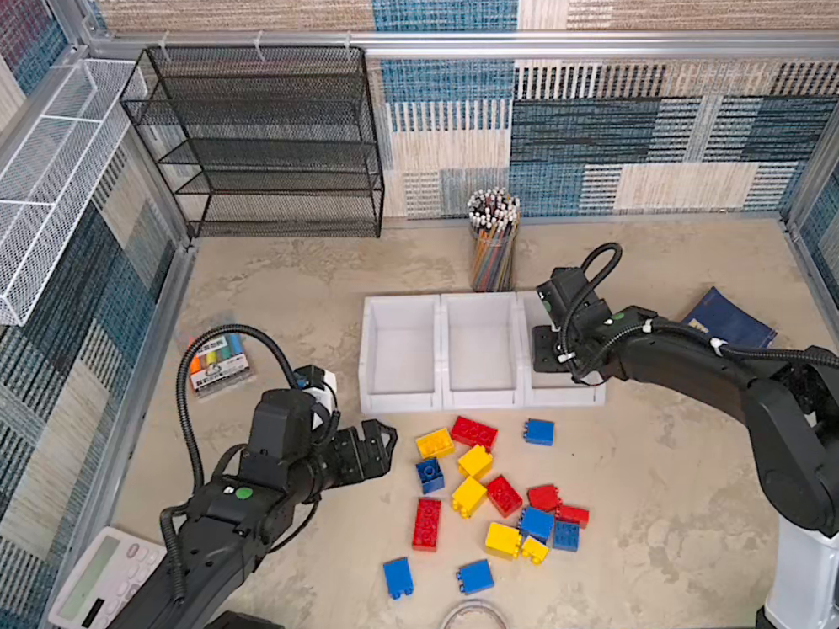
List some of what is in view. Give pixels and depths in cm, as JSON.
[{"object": "yellow brick", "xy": [471, 493], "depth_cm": 87.1}, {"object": "red brick", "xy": [499, 493], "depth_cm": 88.4}, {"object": "yellow brick", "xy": [438, 445], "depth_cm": 93.2}, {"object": "dark blue brick", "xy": [430, 472], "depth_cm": 87.5}, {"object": "blue brick", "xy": [398, 577], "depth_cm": 81.8}, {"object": "small red brick", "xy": [570, 513], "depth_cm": 87.5}]
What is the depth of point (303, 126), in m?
1.107
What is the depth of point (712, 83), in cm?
105.1
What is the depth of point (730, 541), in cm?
85.5
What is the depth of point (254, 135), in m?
1.116
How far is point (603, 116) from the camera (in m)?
1.100
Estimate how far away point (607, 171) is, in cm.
119.2
